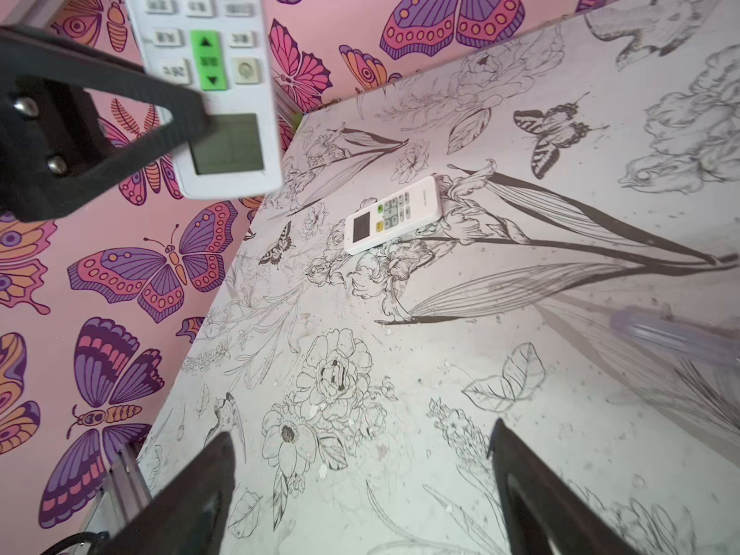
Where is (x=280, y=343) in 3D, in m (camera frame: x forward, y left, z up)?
(0.430, 0.124, -0.084)

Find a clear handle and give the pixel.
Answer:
(695, 341)

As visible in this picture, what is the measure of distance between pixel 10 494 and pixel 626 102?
924 mm

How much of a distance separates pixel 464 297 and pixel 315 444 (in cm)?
20.9

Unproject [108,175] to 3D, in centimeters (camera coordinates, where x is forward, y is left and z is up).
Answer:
(13.9, 12.0, 4.4)

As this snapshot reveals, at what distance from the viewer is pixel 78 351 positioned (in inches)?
20.06

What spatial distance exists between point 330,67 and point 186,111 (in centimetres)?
54.3

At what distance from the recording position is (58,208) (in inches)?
5.29

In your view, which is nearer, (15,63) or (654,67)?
(15,63)

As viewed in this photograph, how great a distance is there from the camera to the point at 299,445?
0.344 metres

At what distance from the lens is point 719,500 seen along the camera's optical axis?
0.171 m

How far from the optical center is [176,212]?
590mm

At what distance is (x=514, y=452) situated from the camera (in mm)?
83

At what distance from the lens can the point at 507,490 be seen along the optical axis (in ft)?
0.286

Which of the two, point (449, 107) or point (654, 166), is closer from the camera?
point (654, 166)

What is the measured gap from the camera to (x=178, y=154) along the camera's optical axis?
156mm

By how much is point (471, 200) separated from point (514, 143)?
0.237 feet

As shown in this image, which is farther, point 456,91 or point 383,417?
point 456,91
